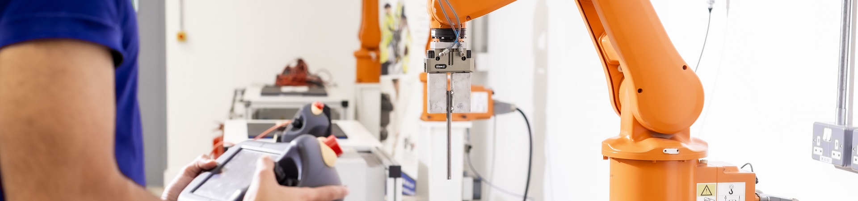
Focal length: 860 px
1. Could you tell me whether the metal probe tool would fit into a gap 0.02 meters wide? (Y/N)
Y.
